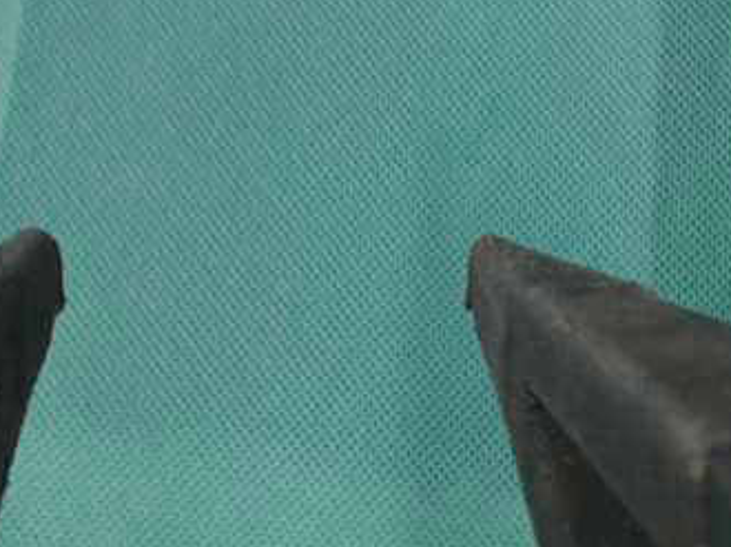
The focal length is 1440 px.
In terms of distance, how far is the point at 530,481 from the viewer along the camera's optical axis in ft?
0.45

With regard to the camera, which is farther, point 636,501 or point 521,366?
point 521,366

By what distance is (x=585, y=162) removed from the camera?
0.839 feet

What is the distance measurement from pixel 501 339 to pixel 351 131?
4.46 inches

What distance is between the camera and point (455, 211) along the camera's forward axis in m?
0.25

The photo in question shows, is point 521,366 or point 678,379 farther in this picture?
point 521,366

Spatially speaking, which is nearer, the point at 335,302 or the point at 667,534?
the point at 667,534

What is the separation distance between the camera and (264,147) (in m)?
0.25

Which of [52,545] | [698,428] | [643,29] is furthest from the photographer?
[643,29]

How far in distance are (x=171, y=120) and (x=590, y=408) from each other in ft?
0.48

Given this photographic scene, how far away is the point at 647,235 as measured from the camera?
0.835 ft

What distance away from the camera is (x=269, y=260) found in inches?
9.74

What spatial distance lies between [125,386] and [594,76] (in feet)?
0.33

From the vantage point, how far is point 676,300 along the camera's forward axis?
0.831 ft

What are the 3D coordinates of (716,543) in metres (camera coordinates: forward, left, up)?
(0.093, -0.022, -0.017)

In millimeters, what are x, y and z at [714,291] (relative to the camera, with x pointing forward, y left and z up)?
(254, -61, -3)

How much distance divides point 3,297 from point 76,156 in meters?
0.12

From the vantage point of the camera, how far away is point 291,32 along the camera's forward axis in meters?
0.25

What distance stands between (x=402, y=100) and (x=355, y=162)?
0.046 ft

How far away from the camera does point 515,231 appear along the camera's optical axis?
25.3cm

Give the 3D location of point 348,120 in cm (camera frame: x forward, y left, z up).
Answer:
(25.3, 0.3, 2.7)

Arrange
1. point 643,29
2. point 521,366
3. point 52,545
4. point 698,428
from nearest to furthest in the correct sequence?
point 698,428 < point 521,366 < point 52,545 < point 643,29
